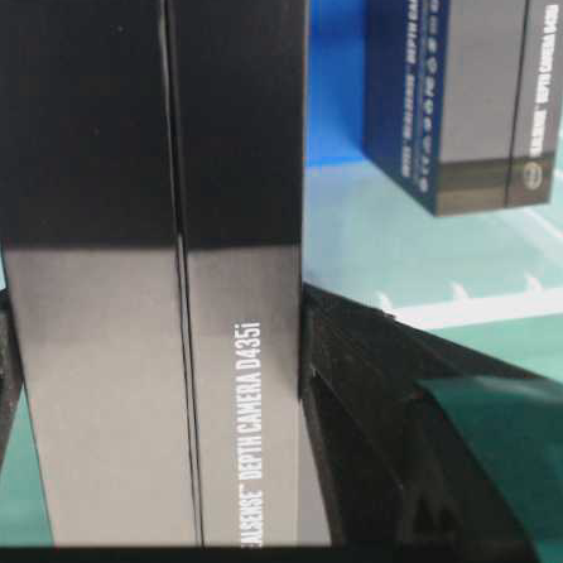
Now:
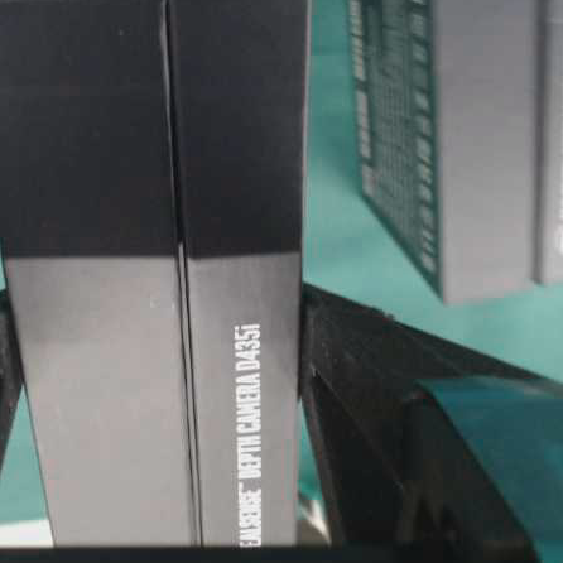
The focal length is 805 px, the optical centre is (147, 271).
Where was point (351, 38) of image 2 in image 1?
hidden
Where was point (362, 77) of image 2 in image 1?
hidden
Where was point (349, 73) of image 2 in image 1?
hidden
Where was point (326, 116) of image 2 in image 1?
hidden
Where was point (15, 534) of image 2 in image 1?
out of view
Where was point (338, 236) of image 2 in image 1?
hidden
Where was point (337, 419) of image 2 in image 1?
on the gripper
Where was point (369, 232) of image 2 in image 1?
hidden
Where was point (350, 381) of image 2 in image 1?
on the gripper
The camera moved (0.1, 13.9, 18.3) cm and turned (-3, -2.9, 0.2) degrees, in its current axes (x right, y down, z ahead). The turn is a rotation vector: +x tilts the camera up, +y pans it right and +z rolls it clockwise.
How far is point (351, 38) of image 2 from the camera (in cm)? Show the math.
Match in image 1: hidden, so can't triangulate
Depth ≈ 32.2 cm
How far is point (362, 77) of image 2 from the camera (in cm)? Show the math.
Match in image 1: hidden, so can't triangulate
Depth ≈ 31.9 cm
